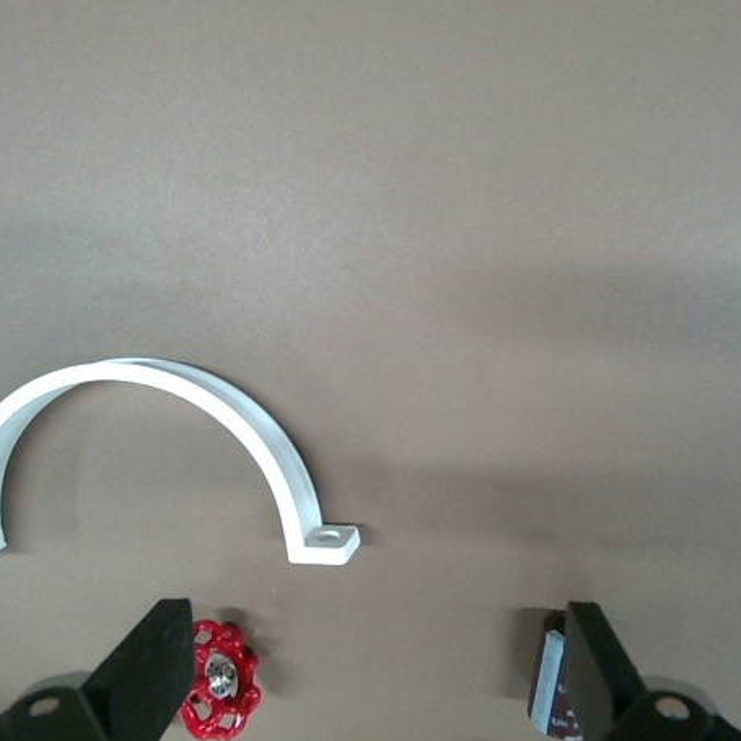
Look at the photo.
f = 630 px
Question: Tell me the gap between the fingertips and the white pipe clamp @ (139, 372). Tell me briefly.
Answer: 16.1 centimetres.

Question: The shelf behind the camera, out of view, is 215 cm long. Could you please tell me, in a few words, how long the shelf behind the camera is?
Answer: 215 cm

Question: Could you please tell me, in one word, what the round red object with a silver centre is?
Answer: Handwheel

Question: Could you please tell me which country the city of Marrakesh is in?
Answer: Marrakesh is in Morocco.

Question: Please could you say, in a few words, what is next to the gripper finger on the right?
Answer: A dark item with a pale label

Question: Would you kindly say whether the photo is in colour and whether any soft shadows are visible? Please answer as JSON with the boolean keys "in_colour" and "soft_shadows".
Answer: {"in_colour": true, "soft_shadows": true}

